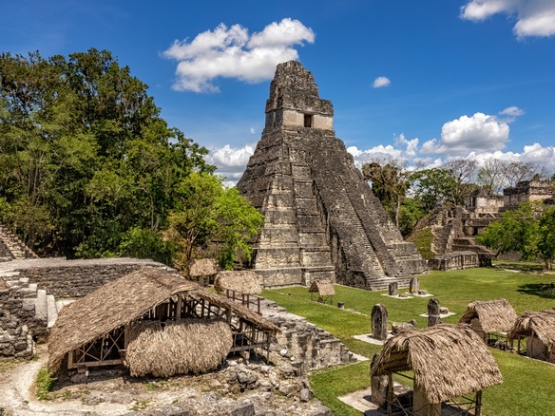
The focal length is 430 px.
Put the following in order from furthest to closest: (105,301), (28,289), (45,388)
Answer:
(28,289), (105,301), (45,388)

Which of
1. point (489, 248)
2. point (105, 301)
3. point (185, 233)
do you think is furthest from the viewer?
point (489, 248)

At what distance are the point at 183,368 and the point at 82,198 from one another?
62.5ft

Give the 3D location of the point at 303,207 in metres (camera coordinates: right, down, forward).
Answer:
(1.60, -0.03, 26.38)

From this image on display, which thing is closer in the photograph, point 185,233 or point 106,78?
point 185,233

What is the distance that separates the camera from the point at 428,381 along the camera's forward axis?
24.7ft

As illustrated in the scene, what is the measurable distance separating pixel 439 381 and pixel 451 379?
0.89 ft

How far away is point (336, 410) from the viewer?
905cm

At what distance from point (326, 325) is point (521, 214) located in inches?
1187

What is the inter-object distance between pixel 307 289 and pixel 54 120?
17.4 metres

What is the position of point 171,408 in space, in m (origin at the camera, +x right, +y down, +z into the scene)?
(-1.65, 3.13, 6.77)

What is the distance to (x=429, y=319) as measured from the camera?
1533 cm

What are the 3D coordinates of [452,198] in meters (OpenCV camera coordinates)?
(22.46, -1.15, 55.27)

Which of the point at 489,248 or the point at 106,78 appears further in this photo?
the point at 489,248

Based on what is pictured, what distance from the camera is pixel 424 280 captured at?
1070 inches

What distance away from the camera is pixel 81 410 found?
707 cm

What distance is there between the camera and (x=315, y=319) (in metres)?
16.3

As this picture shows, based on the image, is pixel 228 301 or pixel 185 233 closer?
pixel 228 301

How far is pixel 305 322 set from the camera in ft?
45.1

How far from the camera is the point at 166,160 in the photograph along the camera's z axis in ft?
75.8

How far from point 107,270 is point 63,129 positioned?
1261 cm

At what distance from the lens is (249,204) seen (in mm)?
23781

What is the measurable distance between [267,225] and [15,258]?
12260mm
